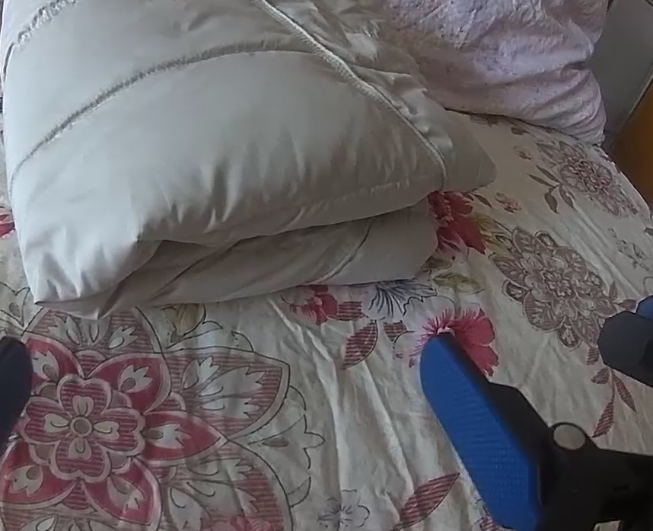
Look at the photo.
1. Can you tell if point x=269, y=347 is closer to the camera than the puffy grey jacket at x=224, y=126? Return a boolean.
False
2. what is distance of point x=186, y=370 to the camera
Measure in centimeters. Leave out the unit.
21.4
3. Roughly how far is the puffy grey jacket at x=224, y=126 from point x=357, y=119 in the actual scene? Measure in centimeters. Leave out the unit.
7.1
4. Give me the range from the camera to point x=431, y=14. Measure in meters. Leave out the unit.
0.480
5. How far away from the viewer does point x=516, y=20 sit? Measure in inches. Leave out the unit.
19.7
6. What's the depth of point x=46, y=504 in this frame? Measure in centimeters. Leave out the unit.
14.7
